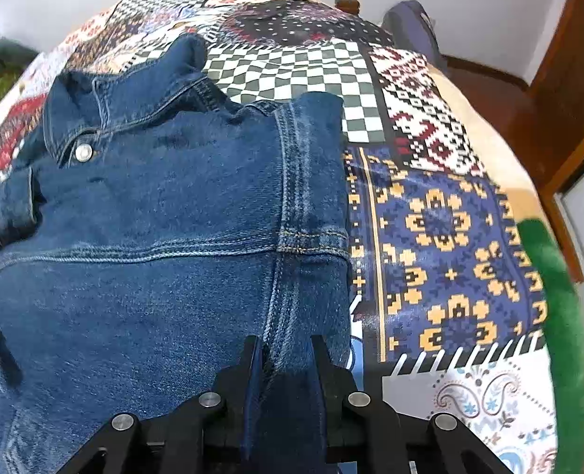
the spot at column 145, row 367 distance from viewpoint:
11 cm
the blue denim jacket at column 150, row 252 observed depth:
14 cm
the patchwork quilt at column 437, row 233 depth from viewpoint:
16 cm
distance camera to the spot at column 498, row 430:
9 cm
true distance the spot at column 145, row 367 to the blue denim jacket at column 150, row 252:
6 cm
the spot at column 343, row 136 to the patchwork quilt at column 437, row 233 dist:
10 cm
farther item, the spot at column 299, row 221 vs the spot at column 261, row 58:
the spot at column 261, row 58
closer one (the spot at column 339, row 312, the spot at column 198, row 141):
the spot at column 339, row 312
